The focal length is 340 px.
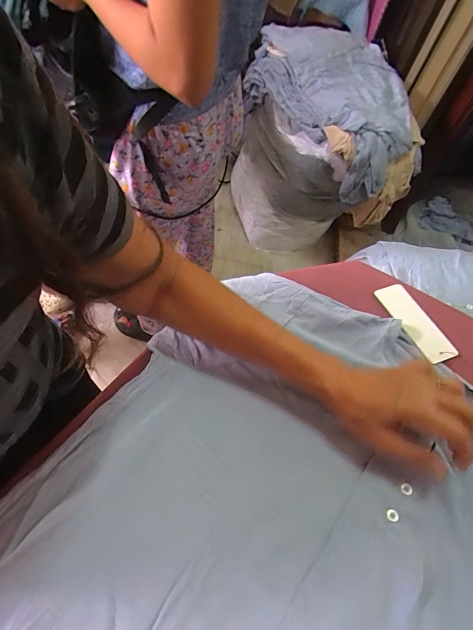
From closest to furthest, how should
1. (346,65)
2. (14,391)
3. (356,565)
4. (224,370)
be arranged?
(14,391), (356,565), (224,370), (346,65)

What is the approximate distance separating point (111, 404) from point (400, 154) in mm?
1204

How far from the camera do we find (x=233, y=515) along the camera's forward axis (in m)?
0.319

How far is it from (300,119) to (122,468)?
3.955 feet

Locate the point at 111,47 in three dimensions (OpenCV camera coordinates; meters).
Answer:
(-0.192, -0.413, 0.527)

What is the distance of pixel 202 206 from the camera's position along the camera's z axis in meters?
0.935

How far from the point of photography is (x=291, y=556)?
0.300 meters

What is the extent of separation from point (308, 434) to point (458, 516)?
15.2 cm

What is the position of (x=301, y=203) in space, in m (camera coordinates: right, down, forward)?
(0.260, -0.449, 1.373)

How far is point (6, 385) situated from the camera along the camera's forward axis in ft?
0.699

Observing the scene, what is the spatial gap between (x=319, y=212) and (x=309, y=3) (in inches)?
30.06

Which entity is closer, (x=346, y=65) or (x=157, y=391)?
(x=157, y=391)

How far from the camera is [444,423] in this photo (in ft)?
0.992

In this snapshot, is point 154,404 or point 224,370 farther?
point 224,370

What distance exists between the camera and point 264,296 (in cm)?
45.9

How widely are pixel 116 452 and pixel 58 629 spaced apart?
0.132m

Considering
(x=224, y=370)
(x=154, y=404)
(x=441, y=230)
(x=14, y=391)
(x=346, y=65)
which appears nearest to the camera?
(x=14, y=391)

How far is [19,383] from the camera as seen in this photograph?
0.225 m

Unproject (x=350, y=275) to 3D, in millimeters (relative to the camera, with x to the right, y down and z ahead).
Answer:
(165, -57, 494)

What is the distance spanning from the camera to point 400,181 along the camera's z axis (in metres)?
1.203

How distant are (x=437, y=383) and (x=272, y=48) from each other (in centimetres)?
127.5

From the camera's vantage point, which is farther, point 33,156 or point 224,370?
point 224,370

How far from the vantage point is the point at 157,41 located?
1.331 ft
